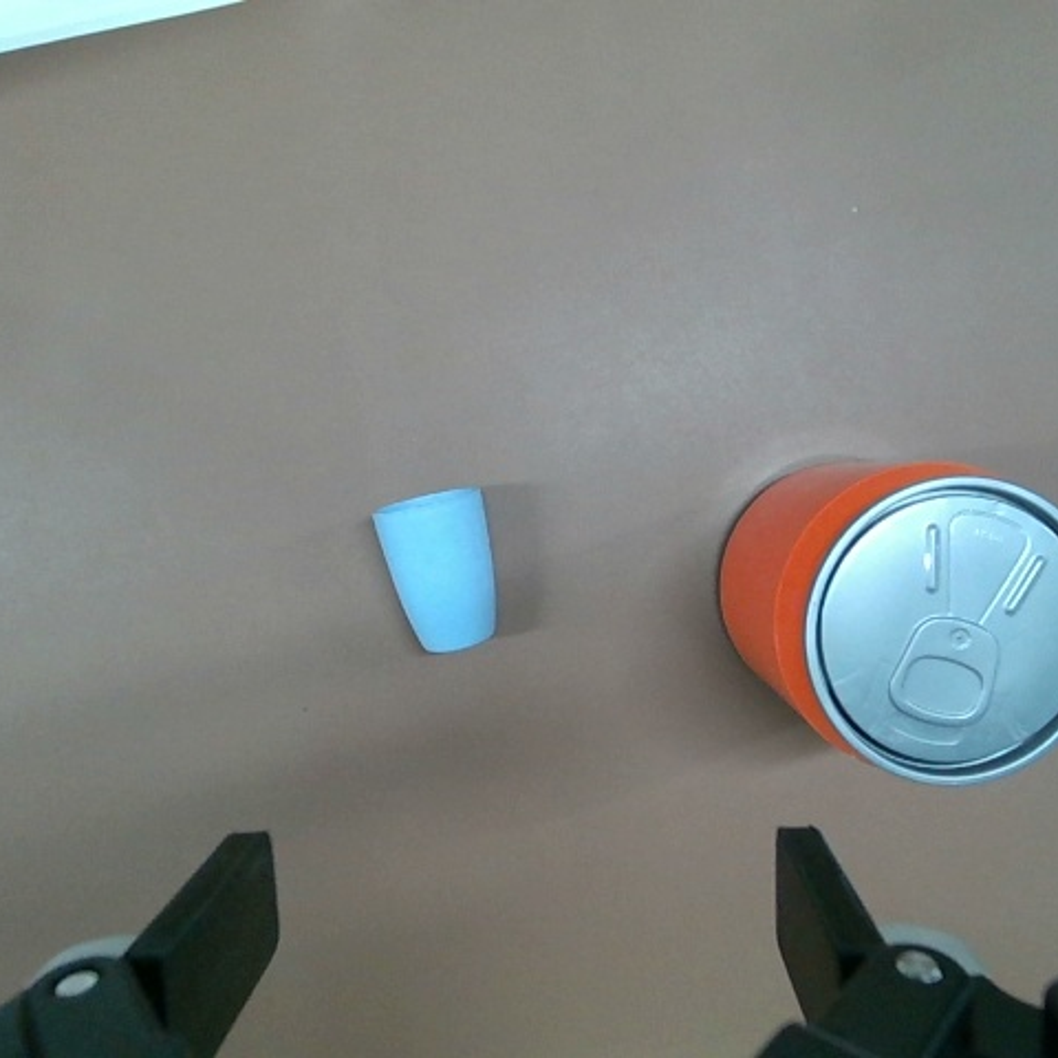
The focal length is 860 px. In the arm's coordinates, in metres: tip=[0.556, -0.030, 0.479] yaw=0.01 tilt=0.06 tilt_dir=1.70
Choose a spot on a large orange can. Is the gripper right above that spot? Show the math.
Large orange can: pixel (907, 631)
Spot straight below the gripper: (567, 574)
Gap right in the picture ≈ 0.183 m
Gap up in the picture ≈ -0.011 m
Picture right, in the arm's axes = (cos(yaw), sin(yaw)) = (cos(0.01), sin(0.01)) = (1.000, 0.010)
Picture up, in the arm's axes = (-sin(yaw), cos(yaw)) = (-0.010, 1.000)
Move = gap right · picture right + gap up · picture up = 0.183 · (1.000, 0.010) + (-0.011) · (-0.010, 1.000) = (0.183, -0.009) m
Target = tip + move = (0.556, -0.030) + (0.183, -0.009) = (0.739, -0.039) m
Length of the move = √(0.183² + (-0.009)²) = 0.183 m
Lined up (within 0.02 m)? 0.183 ≥ 0.02, so no
